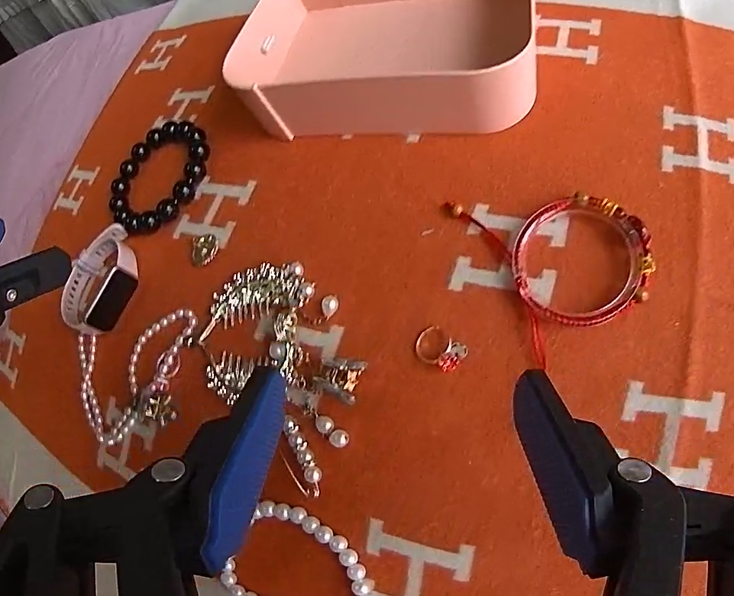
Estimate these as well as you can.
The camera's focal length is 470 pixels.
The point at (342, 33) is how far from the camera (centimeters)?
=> 29.1
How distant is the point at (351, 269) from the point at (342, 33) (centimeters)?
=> 18.3
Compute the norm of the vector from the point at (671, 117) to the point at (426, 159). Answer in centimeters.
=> 13.8
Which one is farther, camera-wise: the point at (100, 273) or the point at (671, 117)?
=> point at (100, 273)
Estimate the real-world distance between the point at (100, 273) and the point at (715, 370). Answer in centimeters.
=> 36.3
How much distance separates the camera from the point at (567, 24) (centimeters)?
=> 23.7
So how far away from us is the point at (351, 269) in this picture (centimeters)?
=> 22.7
